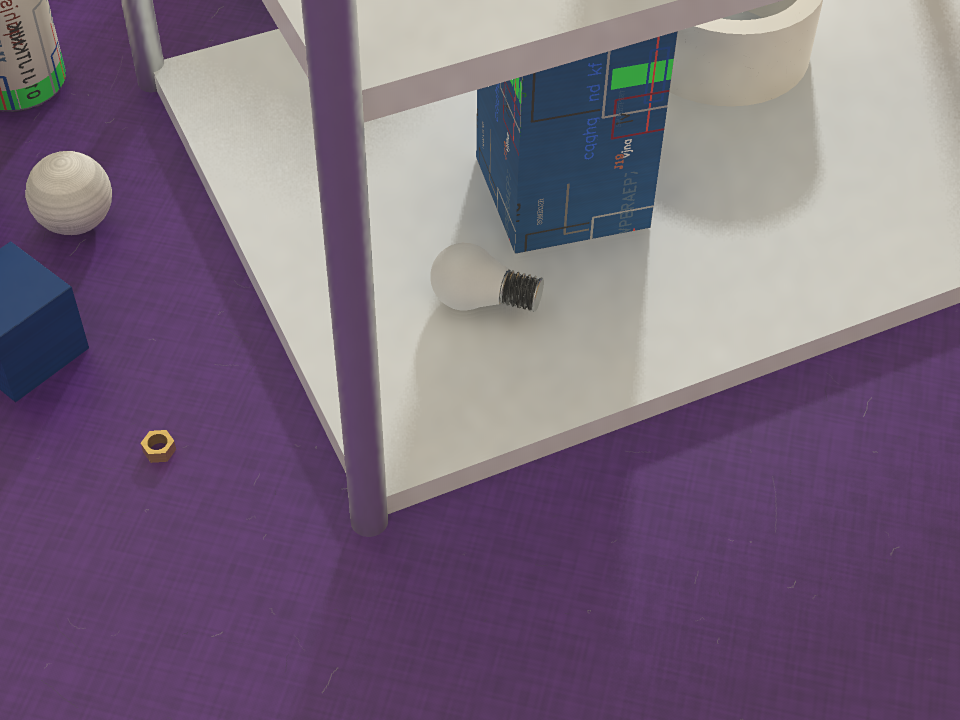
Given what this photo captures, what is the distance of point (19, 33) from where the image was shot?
0.787 meters

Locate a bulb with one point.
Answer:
[481, 280]

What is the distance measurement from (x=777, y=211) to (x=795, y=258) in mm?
33

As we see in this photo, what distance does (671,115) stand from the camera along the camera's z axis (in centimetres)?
81.1

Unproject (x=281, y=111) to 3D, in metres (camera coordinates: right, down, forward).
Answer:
(-0.105, -0.132, 0.809)

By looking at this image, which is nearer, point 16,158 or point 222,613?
point 222,613

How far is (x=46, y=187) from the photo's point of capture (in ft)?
2.417

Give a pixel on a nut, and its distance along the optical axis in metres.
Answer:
(157, 439), 0.682 metres

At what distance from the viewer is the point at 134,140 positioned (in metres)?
0.813

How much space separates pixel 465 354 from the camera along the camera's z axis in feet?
2.306

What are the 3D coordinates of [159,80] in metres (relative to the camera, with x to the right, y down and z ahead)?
(-0.173, -0.151, 0.824)

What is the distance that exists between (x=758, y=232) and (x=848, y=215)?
4.8cm

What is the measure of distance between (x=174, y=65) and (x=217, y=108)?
4.4cm

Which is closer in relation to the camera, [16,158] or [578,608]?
[578,608]

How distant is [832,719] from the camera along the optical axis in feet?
1.975

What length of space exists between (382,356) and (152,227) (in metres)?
0.154

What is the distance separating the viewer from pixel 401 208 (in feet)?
2.504

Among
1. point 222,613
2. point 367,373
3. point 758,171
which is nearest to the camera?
point 367,373

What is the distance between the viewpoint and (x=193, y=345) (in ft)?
2.368
